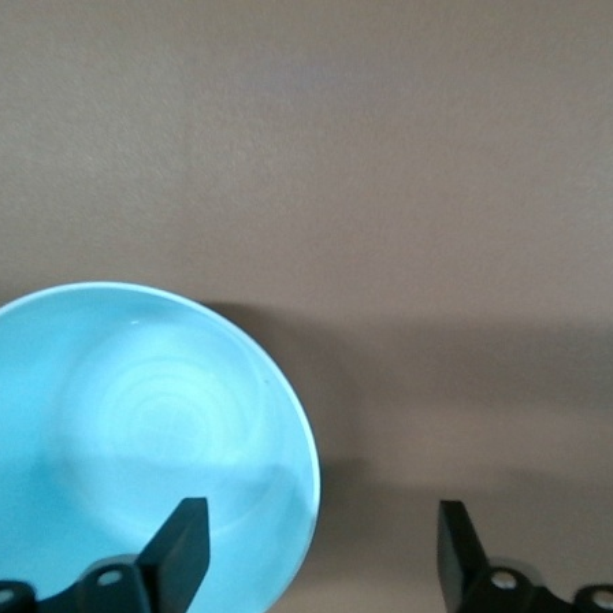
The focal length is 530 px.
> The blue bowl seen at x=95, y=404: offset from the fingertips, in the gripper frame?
3.4 inches left / 1.2 inches up / 1.2 inches forward
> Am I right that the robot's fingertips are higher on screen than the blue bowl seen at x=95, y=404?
Nope
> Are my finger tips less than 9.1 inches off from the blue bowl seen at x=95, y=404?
Yep
